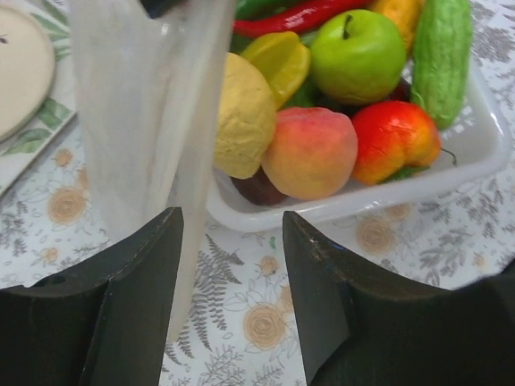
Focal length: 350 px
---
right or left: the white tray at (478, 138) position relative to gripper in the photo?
right
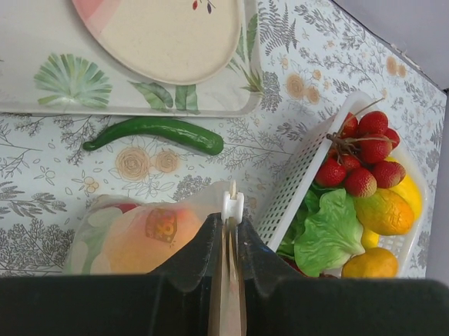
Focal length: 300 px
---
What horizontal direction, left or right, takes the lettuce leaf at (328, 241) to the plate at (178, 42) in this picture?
left
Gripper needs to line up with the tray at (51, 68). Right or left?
left
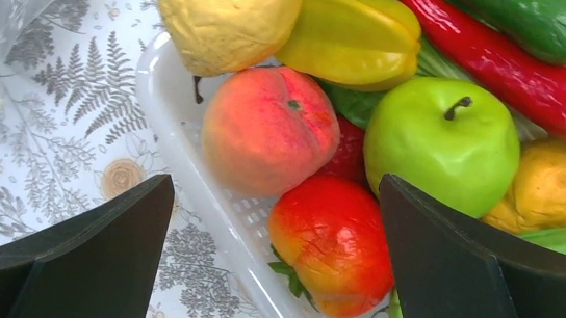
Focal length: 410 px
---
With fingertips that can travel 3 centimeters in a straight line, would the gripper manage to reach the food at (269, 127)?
No
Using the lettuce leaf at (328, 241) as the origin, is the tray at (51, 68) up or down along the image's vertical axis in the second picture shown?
up
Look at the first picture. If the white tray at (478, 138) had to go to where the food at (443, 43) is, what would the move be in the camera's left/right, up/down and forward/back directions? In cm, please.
left 4.1, up 7.8, back 1.6
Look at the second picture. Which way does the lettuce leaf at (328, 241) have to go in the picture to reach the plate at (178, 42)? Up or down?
up
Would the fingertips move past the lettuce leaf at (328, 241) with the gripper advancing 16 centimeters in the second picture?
Yes
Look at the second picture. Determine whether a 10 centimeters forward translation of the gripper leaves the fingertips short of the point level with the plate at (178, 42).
Yes
